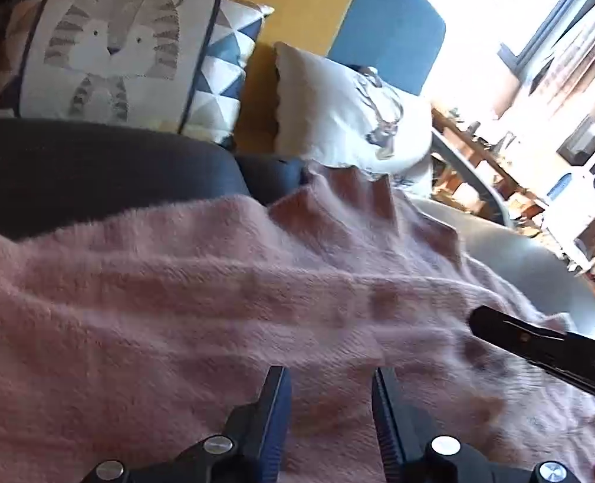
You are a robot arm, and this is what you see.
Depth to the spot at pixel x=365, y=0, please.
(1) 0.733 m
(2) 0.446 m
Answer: (1) 0.733 m
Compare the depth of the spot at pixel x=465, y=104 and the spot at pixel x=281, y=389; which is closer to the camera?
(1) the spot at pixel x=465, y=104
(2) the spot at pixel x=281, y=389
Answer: (2) the spot at pixel x=281, y=389
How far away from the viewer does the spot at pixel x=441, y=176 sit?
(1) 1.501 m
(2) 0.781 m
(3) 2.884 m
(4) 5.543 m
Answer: (1) 1.501 m
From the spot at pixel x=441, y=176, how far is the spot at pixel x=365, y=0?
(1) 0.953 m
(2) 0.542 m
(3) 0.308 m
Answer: (1) 0.953 m
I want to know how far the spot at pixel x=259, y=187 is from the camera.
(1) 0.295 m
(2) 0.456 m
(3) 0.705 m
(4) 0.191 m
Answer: (1) 0.295 m
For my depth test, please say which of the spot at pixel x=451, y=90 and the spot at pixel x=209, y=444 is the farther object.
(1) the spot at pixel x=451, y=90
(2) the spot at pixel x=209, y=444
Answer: (1) the spot at pixel x=451, y=90
